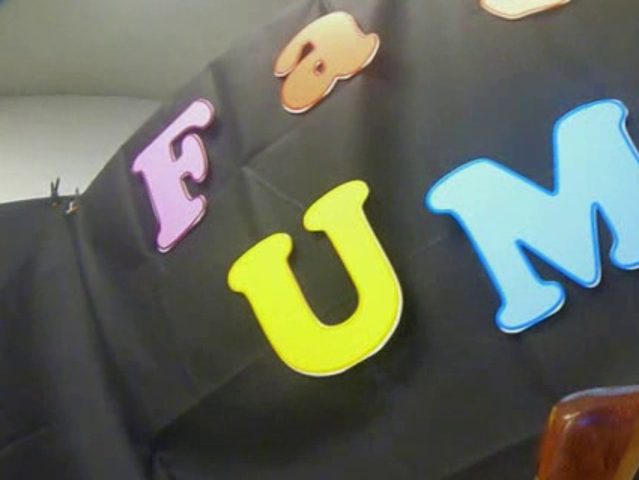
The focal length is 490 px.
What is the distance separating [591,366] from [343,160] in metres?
0.640

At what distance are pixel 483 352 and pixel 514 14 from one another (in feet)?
2.512

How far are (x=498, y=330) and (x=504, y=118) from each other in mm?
430

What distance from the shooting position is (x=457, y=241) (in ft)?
2.661

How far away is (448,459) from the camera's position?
0.764 meters

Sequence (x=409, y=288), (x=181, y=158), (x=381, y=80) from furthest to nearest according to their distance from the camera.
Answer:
(x=181, y=158) → (x=381, y=80) → (x=409, y=288)

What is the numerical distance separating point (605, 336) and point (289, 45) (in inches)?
40.76

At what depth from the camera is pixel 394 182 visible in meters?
0.898

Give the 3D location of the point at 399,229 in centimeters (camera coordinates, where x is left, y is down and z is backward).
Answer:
(-14.4, -2.0, -87.6)

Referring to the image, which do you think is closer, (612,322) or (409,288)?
(612,322)

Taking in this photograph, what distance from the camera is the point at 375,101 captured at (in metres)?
0.959

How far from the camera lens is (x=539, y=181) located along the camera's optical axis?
752mm

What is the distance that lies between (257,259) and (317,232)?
0.480 feet

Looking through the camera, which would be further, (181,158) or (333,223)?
(181,158)

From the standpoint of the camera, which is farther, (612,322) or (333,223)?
(333,223)

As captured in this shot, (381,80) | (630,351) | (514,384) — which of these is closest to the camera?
(630,351)

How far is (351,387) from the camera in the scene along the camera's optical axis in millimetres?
882

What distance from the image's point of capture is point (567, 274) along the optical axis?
699 millimetres

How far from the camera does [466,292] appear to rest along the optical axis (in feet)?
2.586

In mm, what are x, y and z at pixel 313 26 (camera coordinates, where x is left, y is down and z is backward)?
(91, -593, -1111)

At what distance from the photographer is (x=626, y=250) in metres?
0.652

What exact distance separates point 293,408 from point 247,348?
0.176m

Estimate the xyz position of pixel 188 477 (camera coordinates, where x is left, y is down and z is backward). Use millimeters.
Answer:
(408, 622, -1110)
